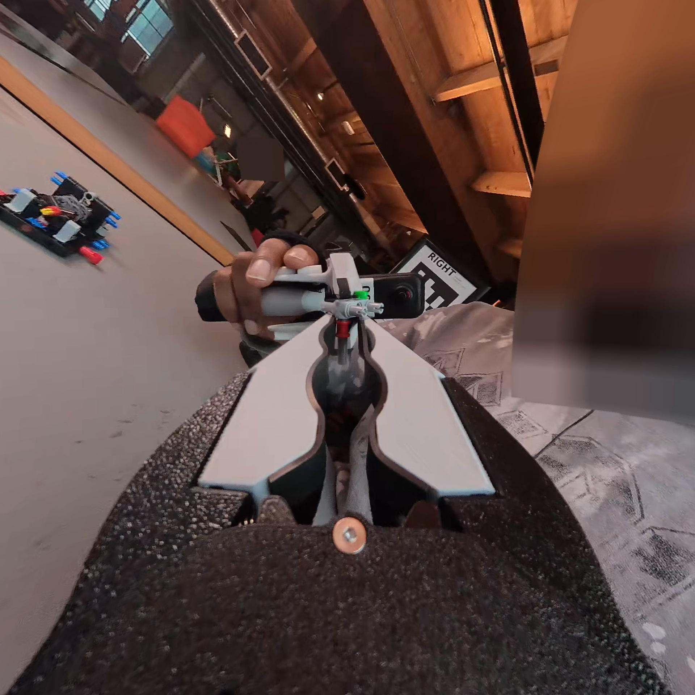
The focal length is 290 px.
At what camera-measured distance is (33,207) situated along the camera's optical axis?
0.789ft

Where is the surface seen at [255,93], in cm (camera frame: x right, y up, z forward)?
(-151.6, 417.8, 479.7)

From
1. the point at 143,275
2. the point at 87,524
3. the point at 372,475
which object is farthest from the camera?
the point at 143,275

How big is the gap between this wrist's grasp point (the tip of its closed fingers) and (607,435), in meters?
0.226

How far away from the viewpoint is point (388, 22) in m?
3.024

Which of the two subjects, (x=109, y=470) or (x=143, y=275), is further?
(x=143, y=275)

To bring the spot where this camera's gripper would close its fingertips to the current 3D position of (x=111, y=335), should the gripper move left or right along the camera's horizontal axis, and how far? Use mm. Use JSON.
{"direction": "left", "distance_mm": 185}

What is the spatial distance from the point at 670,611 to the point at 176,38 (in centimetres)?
656.8

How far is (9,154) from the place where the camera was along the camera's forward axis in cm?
30.4

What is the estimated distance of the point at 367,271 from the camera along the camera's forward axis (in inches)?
56.49

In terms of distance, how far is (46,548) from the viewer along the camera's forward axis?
0.382ft

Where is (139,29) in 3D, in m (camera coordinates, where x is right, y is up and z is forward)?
(-2.628, 4.011, 3.678)

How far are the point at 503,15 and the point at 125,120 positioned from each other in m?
2.779

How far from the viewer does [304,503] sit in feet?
0.834

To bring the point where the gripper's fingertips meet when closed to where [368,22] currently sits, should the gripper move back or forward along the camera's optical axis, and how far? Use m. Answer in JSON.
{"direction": "forward", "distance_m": 2.838}

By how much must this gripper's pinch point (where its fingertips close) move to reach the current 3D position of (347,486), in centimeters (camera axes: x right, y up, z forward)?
(0.0, -16.3, 16.0)

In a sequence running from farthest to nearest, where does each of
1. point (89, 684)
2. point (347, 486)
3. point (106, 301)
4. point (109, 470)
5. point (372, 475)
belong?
point (347, 486) > point (106, 301) > point (109, 470) > point (372, 475) > point (89, 684)

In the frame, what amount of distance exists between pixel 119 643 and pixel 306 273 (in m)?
0.162

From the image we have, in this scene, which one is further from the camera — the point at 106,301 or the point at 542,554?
the point at 106,301

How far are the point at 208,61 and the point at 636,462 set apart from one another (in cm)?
654.8

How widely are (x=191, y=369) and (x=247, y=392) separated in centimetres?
22.3

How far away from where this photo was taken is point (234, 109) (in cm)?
479.2

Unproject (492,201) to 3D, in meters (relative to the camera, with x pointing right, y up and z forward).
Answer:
(2.176, 2.187, 4.377)

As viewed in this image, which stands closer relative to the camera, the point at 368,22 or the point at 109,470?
the point at 109,470

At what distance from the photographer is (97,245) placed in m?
0.296

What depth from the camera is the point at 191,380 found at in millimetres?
265

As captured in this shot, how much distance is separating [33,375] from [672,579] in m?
0.377
